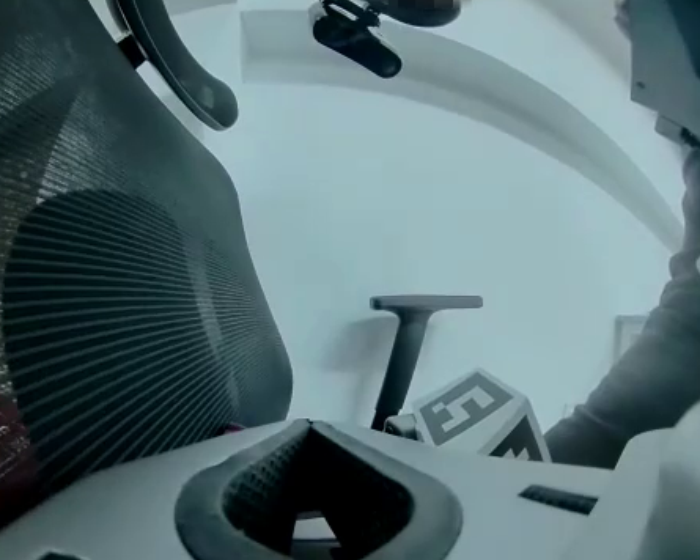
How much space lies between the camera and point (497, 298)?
1.989 ft

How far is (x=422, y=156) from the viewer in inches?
24.14

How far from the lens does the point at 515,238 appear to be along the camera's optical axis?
25.22 inches

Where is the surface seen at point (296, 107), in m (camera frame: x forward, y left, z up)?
(0.569, 0.125, 0.473)

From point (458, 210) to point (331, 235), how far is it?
1.133ft

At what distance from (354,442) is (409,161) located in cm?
66.3

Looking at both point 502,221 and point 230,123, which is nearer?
point 230,123

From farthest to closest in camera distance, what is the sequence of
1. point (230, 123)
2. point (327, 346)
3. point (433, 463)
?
point (327, 346)
point (230, 123)
point (433, 463)

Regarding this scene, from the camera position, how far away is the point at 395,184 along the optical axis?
587 millimetres

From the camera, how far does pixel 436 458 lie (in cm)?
6.7

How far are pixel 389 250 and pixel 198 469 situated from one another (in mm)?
546

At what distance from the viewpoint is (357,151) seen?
0.581m

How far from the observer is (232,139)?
526 mm

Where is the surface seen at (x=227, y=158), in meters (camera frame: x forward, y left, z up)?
(0.518, 0.294, 0.317)

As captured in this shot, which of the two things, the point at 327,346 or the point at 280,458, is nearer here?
the point at 280,458

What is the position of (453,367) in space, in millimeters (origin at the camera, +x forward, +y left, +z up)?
(560, -264, -210)

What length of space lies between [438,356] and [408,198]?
1.274 ft

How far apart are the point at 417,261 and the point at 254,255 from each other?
0.380 meters

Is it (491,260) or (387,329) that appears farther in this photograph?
(491,260)

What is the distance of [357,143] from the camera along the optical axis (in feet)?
1.916

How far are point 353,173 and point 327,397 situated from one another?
53.5cm

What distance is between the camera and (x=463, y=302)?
0.474m

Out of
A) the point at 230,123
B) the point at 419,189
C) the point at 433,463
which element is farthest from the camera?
the point at 419,189
